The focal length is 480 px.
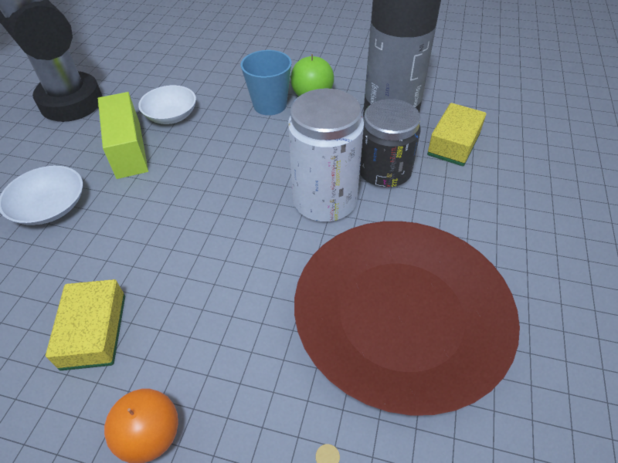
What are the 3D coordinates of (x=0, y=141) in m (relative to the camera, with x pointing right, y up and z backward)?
(-0.478, 0.140, -0.743)

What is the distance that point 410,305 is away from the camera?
539mm

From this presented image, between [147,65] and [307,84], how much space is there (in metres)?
0.327

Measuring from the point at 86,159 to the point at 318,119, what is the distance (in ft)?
1.281

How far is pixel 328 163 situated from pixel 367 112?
0.387ft

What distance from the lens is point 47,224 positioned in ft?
2.069

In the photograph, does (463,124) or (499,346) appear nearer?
(499,346)

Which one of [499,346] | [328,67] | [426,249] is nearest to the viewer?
[499,346]

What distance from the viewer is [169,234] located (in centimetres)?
61.6

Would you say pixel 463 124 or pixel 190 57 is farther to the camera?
pixel 190 57

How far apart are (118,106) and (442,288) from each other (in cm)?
51.7

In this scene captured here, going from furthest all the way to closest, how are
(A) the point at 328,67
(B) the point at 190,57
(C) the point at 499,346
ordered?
(B) the point at 190,57, (A) the point at 328,67, (C) the point at 499,346

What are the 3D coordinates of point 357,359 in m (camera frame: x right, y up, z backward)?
(0.050, -0.133, -0.494)

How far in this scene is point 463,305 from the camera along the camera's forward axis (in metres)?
0.537

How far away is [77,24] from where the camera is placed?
983 millimetres

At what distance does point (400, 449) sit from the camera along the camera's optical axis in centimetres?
44.4

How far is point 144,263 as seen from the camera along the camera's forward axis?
0.587 meters

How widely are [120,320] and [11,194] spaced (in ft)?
0.867

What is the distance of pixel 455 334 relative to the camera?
514 mm

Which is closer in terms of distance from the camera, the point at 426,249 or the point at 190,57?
the point at 426,249

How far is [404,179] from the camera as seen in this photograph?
2.150 ft

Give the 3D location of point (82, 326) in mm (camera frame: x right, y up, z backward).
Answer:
(-233, -98, -493)

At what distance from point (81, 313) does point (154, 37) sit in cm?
64.6
